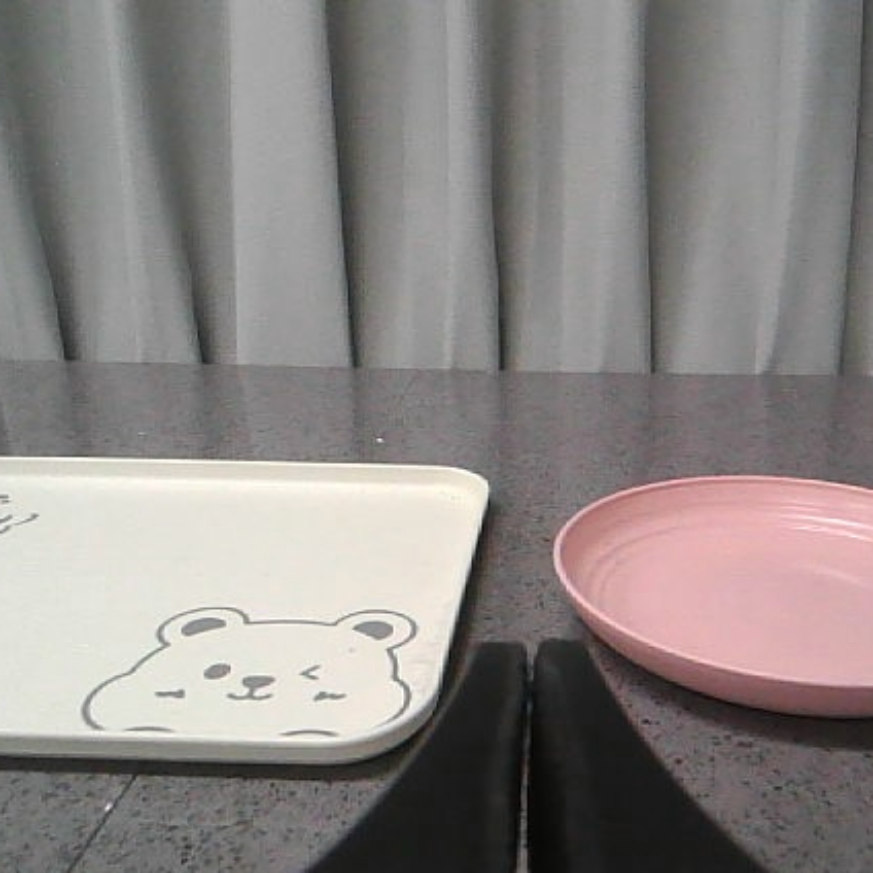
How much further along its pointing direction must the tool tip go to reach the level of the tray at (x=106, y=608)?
The tray at (x=106, y=608) is 0.282 meters ahead.
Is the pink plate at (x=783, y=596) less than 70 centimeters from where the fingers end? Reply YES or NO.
YES.
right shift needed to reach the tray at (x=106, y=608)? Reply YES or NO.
NO.
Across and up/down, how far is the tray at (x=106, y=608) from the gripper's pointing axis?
You'd move 0.175 meters left and 0.141 meters down.
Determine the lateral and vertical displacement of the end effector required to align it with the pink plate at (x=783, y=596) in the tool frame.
Shift 0.110 meters right and 0.138 meters down.
